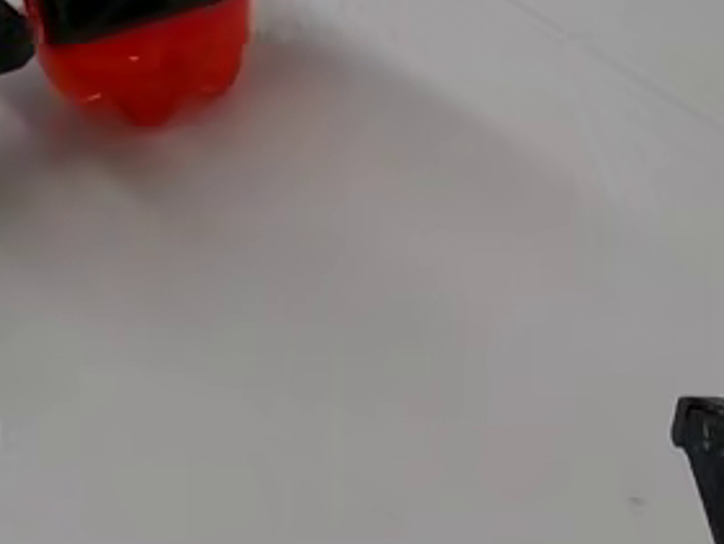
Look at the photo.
**I'd like to know the distance between point (503, 184) and point (305, 19). Give it in centimetres. Just the number.**
9.8

**What distance separates point (305, 19) from the camera in centimetres? Just the number.**
34.6

**Tell me how far into the scene point (475, 99) sits, measured from the camera. Give it in centimetres. Just the number.**
32.1

**Is point (3, 297) less than 20 cm away from where the picture was taken? (Y/N)**
N

**which one closer to camera, point (387, 1) or point (552, 204)?**
point (552, 204)

**distance from camera to point (503, 184) in centimetres? Just the number.**
29.6

**At what distance from the camera does point (521, 155) appear in centimetres? Just the number.**
30.4

